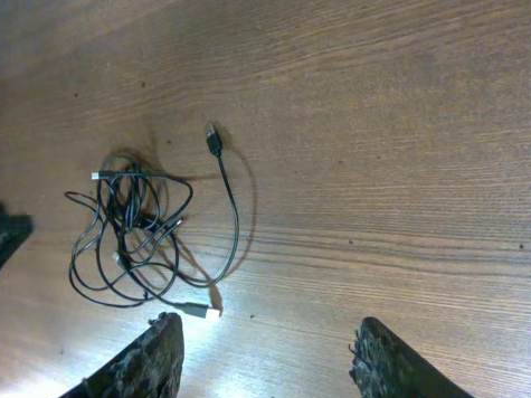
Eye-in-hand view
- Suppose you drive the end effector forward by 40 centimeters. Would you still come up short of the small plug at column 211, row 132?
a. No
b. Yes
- a
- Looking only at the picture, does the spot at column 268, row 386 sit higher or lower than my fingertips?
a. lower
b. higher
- a
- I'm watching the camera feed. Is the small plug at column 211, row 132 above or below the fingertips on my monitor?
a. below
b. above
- b
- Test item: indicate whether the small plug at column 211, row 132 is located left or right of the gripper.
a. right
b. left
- b
